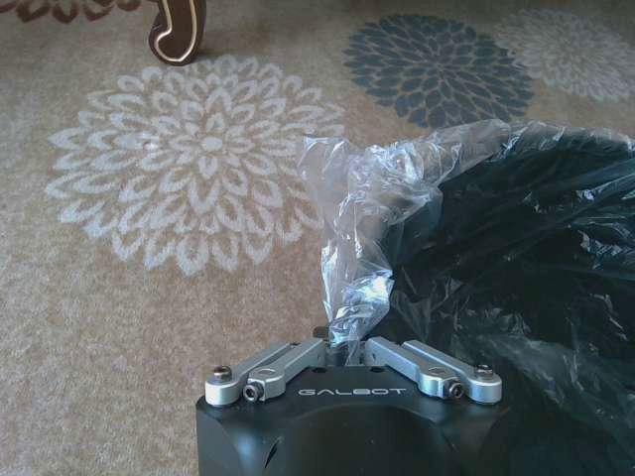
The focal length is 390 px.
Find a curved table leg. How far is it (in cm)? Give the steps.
Location: (180, 24)
Endpoints: (150, 32), (202, 32)
Apparent size = 202 − 150 = 52 px
Real size ≈ 8.9 cm
Depth = focal length × real size ÷ apparent size = 390 × 8.9 ÷ 52 = 66.8 cm
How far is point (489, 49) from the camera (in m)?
0.83
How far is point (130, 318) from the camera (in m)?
0.45
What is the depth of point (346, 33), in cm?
79.8
